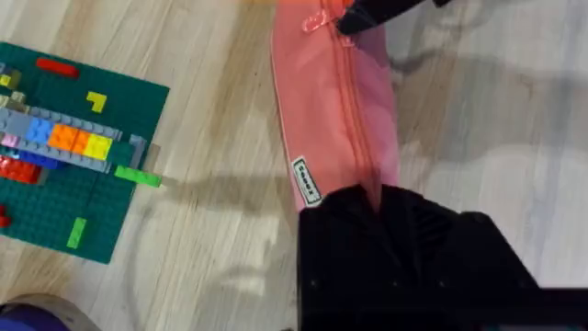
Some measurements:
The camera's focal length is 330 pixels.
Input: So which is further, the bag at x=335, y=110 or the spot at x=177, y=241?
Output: Of the bag at x=335, y=110 and the spot at x=177, y=241, the one farther from the camera is the spot at x=177, y=241.
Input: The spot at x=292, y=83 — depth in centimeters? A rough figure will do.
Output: The spot at x=292, y=83 appears at a camera distance of 24 centimetres.
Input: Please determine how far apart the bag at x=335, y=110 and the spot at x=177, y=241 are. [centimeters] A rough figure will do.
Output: The distance of the bag at x=335, y=110 from the spot at x=177, y=241 is about 18 centimetres.
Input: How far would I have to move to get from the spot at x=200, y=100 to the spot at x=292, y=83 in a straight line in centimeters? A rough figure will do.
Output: The straight-line distance between the spot at x=200, y=100 and the spot at x=292, y=83 is 11 centimetres.
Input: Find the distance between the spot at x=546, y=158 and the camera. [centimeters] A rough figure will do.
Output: The spot at x=546, y=158 sits 30 centimetres from the camera.
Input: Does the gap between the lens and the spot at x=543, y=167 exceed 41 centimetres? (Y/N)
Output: N
